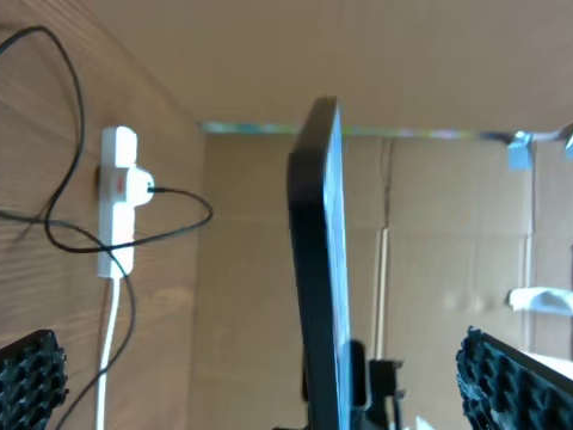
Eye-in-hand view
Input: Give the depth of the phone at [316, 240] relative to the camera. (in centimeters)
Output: 7.9
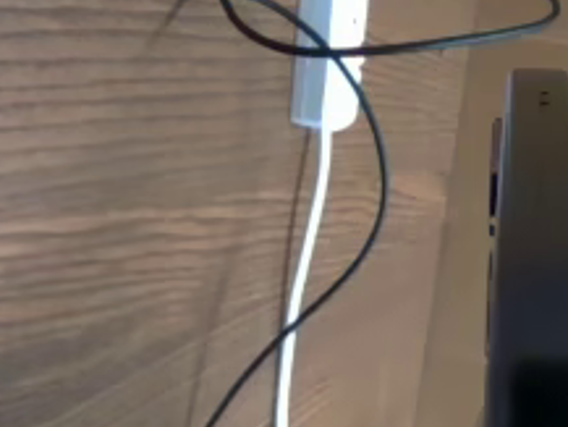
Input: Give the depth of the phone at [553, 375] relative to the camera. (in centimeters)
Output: 5.7
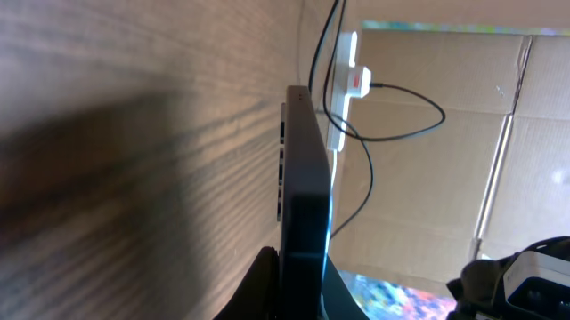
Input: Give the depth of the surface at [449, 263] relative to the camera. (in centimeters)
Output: 91.1
